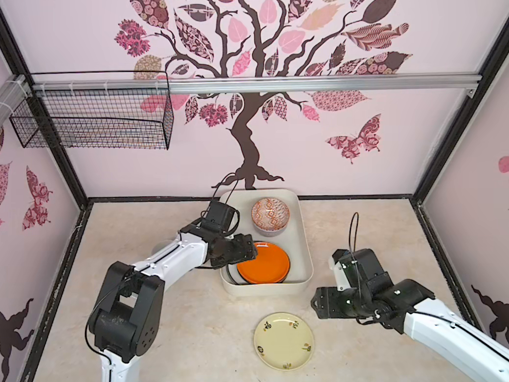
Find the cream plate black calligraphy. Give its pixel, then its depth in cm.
(283, 340), 90.4 cm
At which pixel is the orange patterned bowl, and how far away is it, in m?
(270, 216), 1.128 m
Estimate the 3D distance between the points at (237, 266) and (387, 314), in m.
0.497
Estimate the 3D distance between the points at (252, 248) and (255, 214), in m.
0.237
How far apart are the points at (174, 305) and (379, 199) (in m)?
0.789
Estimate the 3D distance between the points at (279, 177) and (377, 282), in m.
0.656
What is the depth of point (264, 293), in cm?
97.8
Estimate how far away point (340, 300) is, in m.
0.737
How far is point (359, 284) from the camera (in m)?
0.658
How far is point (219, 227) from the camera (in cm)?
78.4
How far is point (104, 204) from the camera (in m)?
1.234
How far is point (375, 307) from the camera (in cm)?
59.6
